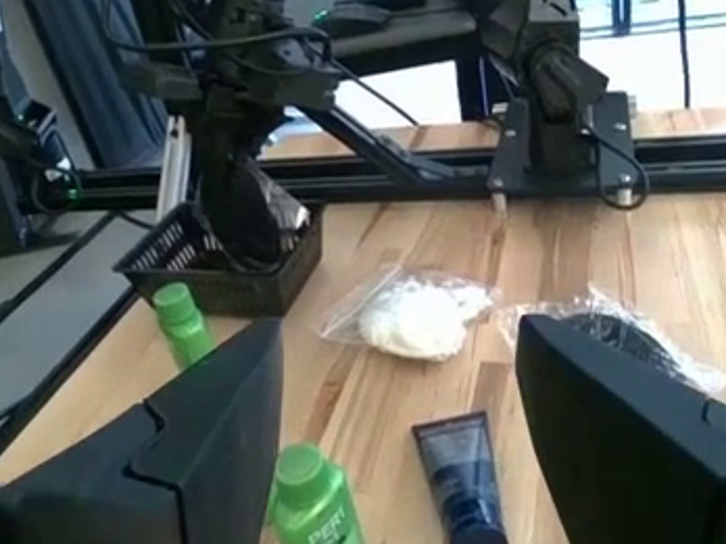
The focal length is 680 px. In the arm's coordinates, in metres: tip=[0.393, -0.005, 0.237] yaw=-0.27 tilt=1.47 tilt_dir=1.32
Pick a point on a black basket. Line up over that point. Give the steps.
Black basket: pixel (224, 288)
Going straight down, the gripper lands: below the picture
Offset right in the picture: about -0.147 m
Offset up in the picture: about 0.363 m
Picture right, in the arm's axes = (cos(yaw), sin(yaw)) = (cos(-0.27), sin(-0.27)) = (0.964, -0.267)
Picture up, in the arm's axes = (-sin(yaw), cos(yaw)) = (0.267, 0.964)
Move = offset right * picture right + offset up * picture up = -0.147 * (0.964, -0.267) + 0.363 * (0.267, 0.964) = (-0.045, 0.389) m
New position = tip + move = (0.393, -0.005) + (-0.045, 0.389) = (0.348, 0.384) m
Distance to move = sqrt((-0.045)^2 + 0.389^2) = 0.392 m
Already lined up (within 0.02 m)? 0.392 >= 0.02, so no
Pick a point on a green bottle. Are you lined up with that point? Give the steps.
Green bottle: pixel (318, 526)
Going straight down, the gripper lands: below the picture
Offset right in the picture: about -0.055 m
Offset up in the picture: about 0.108 m
Picture right, in the arm's axes = (cos(yaw), sin(yaw)) = (cos(-0.27), sin(-0.27)) = (0.964, -0.267)
Picture up, in the arm's axes = (-sin(yaw), cos(yaw)) = (0.267, 0.964)
Move = offset right * picture right + offset up * picture up = -0.055 * (0.964, -0.267) + 0.108 * (0.267, 0.964) = (-0.024, 0.119) m
New position = tip + move = (0.393, -0.005) + (-0.024, 0.119) = (0.369, 0.114) m
Distance to move = sqrt((-0.024)^2 + 0.119^2) = 0.121 m
Lined up (within 0.02 m)? 0.121 >= 0.02, so no
